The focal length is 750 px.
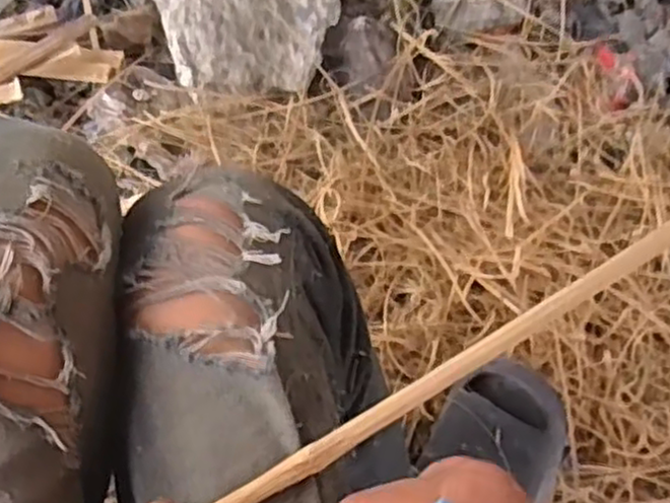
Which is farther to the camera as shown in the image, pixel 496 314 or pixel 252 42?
pixel 252 42

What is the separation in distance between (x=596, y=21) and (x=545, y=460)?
0.590 m

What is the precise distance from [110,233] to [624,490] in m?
0.610

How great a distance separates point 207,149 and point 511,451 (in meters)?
0.455

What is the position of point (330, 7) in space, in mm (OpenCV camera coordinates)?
(-11, -285, 919)

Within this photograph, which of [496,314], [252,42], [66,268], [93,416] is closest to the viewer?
[66,268]

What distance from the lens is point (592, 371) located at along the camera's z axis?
83.1cm

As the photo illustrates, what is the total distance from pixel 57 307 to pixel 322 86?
2.130ft

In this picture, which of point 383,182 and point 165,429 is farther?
point 383,182

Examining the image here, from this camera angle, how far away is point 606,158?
3.190ft

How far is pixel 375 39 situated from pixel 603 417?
0.505 meters

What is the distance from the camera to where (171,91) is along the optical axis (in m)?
0.910

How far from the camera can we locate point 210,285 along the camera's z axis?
1.202 ft

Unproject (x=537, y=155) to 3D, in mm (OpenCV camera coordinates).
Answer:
(237, -111, 961)

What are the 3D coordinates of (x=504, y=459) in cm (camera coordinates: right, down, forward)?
(15.7, 20.0, 72.4)

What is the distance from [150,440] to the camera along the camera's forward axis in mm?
364

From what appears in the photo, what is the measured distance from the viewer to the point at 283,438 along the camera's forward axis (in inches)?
14.26

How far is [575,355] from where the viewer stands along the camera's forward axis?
829 mm

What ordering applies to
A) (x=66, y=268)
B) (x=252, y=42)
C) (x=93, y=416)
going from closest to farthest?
(x=66, y=268)
(x=93, y=416)
(x=252, y=42)

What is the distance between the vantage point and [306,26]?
3.007 feet

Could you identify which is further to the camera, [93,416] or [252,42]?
[252,42]

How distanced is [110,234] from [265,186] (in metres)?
0.096

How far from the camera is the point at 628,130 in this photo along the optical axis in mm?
1000
